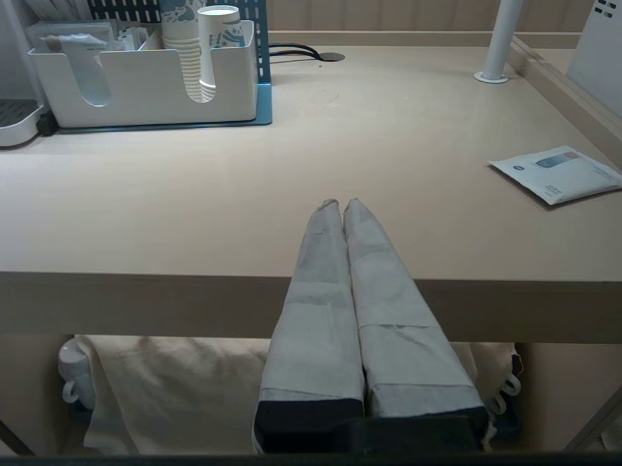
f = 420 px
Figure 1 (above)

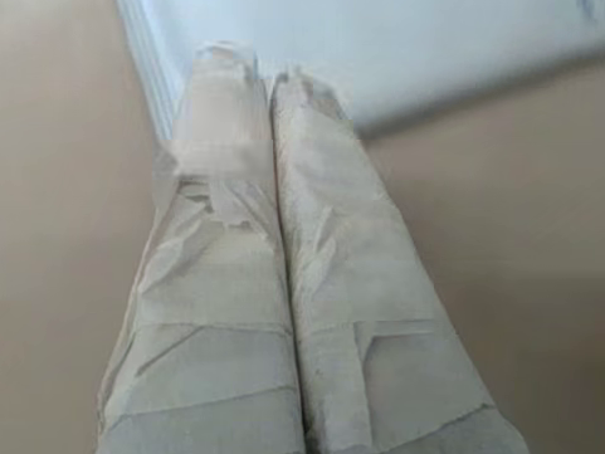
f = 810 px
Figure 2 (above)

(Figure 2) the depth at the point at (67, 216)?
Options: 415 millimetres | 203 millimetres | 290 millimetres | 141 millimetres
203 millimetres

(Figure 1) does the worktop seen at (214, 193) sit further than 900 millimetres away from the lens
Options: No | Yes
No

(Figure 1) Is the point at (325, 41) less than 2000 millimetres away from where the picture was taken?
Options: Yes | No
Yes

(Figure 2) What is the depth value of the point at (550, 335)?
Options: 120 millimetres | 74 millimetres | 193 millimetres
193 millimetres

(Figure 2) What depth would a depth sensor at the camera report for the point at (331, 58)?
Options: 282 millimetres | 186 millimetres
186 millimetres

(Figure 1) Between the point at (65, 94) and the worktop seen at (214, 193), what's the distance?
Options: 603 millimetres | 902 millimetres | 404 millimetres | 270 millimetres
270 millimetres

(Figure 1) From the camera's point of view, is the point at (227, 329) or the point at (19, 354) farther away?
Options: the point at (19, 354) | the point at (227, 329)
the point at (19, 354)

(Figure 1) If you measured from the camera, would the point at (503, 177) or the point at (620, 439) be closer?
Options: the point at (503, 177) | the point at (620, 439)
the point at (503, 177)

